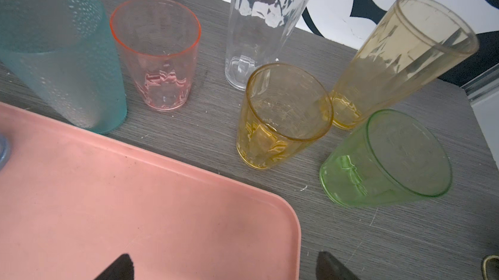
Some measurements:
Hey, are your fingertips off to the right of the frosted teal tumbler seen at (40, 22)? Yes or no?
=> Yes
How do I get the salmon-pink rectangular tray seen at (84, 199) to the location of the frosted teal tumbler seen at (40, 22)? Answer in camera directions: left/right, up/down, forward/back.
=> 0.8 inches left; 5.9 inches up; 1.0 inches back
